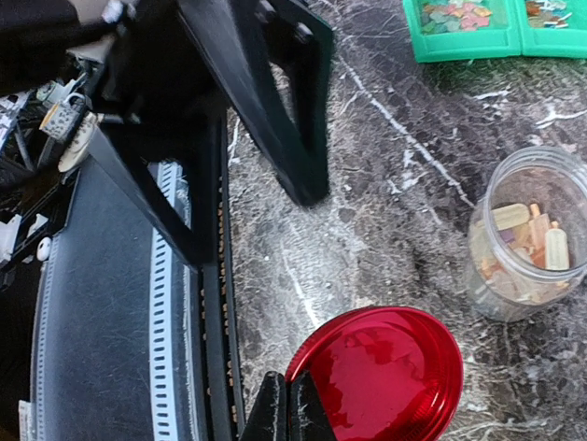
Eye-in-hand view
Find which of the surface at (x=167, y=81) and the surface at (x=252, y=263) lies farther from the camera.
The surface at (x=252, y=263).
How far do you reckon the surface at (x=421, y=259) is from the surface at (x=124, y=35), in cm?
25.0cm.
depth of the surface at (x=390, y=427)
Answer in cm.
9.8cm.
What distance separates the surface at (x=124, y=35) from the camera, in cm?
10.0cm.
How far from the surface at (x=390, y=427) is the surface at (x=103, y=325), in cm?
42.6cm.
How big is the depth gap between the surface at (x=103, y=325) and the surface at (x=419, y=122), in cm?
8.5cm.
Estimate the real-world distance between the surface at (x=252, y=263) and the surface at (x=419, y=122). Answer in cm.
22.2cm.
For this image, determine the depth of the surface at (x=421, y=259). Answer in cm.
24.8cm.
